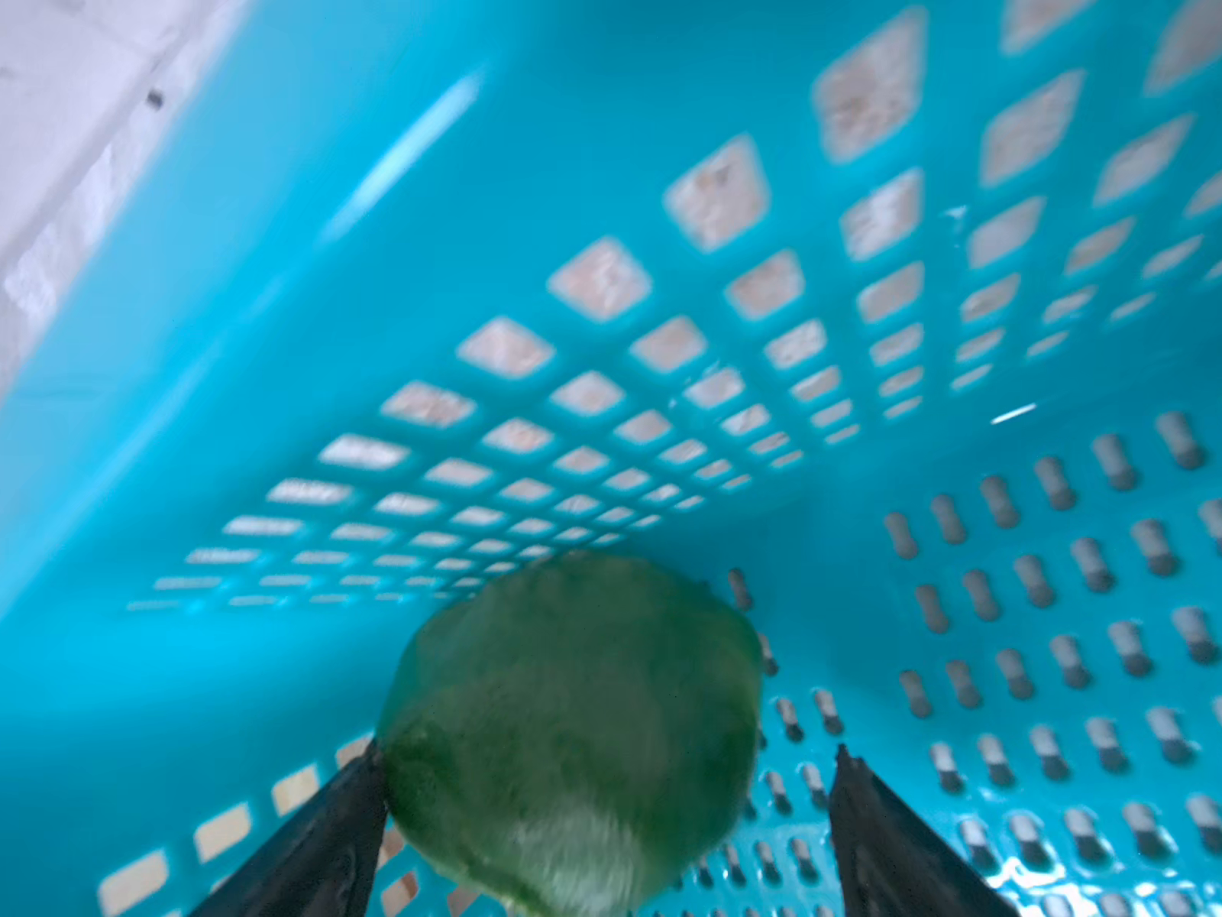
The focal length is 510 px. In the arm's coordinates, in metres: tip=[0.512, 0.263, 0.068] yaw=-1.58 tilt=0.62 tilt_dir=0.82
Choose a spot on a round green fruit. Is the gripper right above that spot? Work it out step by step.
Round green fruit: pixel (570, 730)
Going straight down, the gripper lands at: (615, 769)
Gap right in the picture ≈ -0.005 m
Gap up in the picture ≈ 0.010 m
Picture right, in the arm's axes = (cos(yaw), sin(yaw)) = (cos(-1.58), sin(-1.58)) = (-0.009, -1.000)
Picture up, in the arm's axes = (-sin(yaw), cos(yaw)) = (1.000, -0.009)
Move = gap right · picture right + gap up · picture up = -0.005 · (-0.009, -1.000) + 0.010 · (1.000, -0.009) = (0.010, 0.005) m
Goal = tip + move = (0.512, 0.263) + (0.010, 0.005) = (0.522, 0.268) m
Distance to move = √(0.010² + 0.005²) = 0.011 m
Lined up (within 0.02 m)? 0.011 < 0.02, so yes
